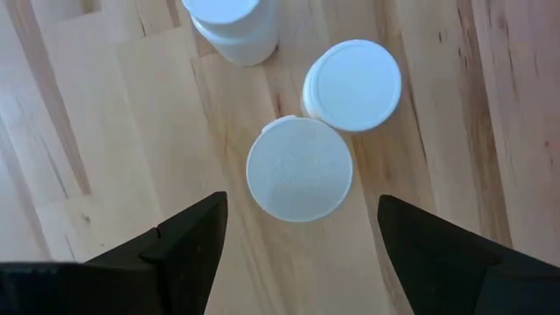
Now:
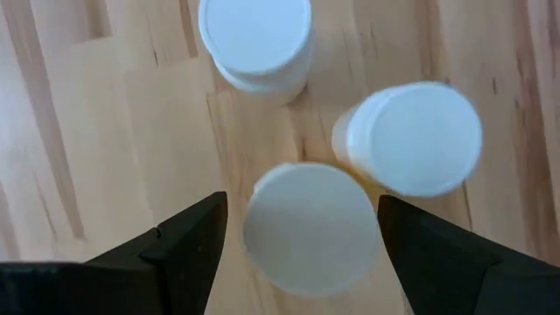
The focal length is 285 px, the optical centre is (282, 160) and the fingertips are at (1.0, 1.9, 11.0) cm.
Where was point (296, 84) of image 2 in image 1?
[265, 41]
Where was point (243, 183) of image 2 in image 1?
[228, 137]
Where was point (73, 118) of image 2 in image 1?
[73, 86]
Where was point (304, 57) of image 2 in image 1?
[267, 6]
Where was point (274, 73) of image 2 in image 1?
[241, 19]
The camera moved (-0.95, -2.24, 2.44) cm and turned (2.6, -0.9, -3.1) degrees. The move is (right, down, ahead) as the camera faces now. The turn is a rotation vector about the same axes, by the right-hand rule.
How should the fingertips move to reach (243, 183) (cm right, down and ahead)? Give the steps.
Match in image 1: (228, 137)
Lens distortion: small
With the camera's turn undone = (228, 137) rotated by (-2.6, 0.9, 3.1) degrees = (234, 147)
Shift in y = 147 − 183 = -36 px
Pixels from centre = 147 − 160 = -13 px
Depth = (focal length × move down − pixels from centre × move ahead) / shift = (285 × (-2.24) − (-13) × 2.44) / (-36) = (-638.4 − (-31.72)) / (-36) = -606.68 / (-36) = 16.9 cm
Right of the camera = (x − centre x) × depth / focal length = (243 − 282) × 16.9 / 285 = -2.3 cm
Down from the camera = (y − centre y) × depth / focal length = (183 − 160) × 16.9 / 285 = 1.4 cm
Offset = (right, down, depth) − fingertips = (-2.3, 1.4, 16.9) − (1.0, 1.9, 11.0) = (-3.3, -0.5, 5.9) cm
If I closed now, would that point be between the fingertips? no
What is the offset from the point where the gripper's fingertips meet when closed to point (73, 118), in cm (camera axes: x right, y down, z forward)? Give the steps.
Match in image 1: (73, 86)
Lens distortion: small
With the camera's turn undone = (73, 86) rotated by (-2.6, 0.9, 3.1) degrees = (86, 90)
Shift in y = 90 − 118 = -28 px
Pixels from centre = 90 − 160 = -70 px
Depth = (focal length × move down − pixels from centre × move ahead) / shift = (285 × (-2.24) − (-70) × 2.44) / (-28) = (-638.4 − (-170.8)) / (-28) = -467.6 / (-28) = 16.7 cm
Right of the camera ≈ -12.4 cm
Down from the camera ≈ -2.5 cm
Offset = (right, down, depth) − fingertips = (-12.4, -2.5, 16.7) − (1.0, 1.9, 11.0) = (-13.4, -4.4, 5.7) cm
If I closed now, would that point be between the fingertips? no
